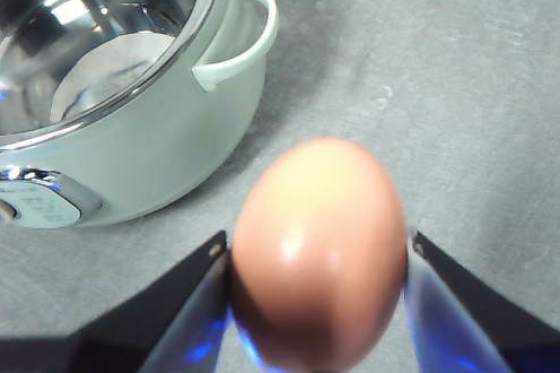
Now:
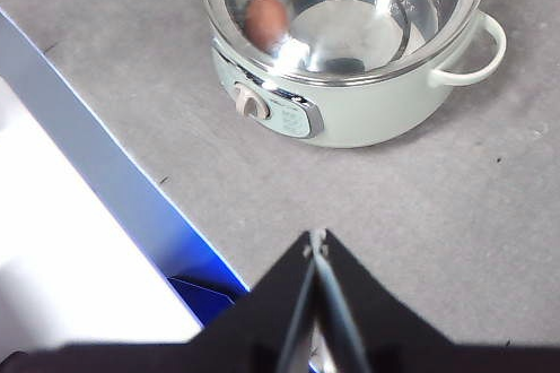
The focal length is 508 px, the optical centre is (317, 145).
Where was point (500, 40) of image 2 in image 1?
[268, 3]
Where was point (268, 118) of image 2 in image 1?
[17, 216]
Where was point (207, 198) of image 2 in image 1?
out of view
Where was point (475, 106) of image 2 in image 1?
[305, 98]
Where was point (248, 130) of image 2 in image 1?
[34, 239]
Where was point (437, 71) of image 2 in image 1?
[202, 67]
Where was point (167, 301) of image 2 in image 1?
out of view
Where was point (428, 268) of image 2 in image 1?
hidden
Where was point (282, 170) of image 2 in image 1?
[92, 271]
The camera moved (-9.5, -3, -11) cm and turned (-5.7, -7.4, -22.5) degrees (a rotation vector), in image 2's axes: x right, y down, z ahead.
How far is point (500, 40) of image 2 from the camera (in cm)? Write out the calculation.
Same point in image 1: (268, 3)
Lens distortion: small
Without the rotation = (268, 3) rotated by (5.7, 7.4, 22.5) degrees = (402, -48)
Disparity in x = 402 - 500 = -98 px
Pixels from centre = 402 - 317 = 85 px
Depth = (focal length * move right - pixels from centre * move ahead) / disparity = (508 * (-9.5) - 85 * (-11)) / (-98) = (-4826 - (-935)) / (-98) = -3891 / (-98) = 39.7 cm
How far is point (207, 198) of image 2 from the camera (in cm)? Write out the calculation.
Same point in image 1: out of view, so can't triangulate
Depth by eye ≈ 49.7 cm
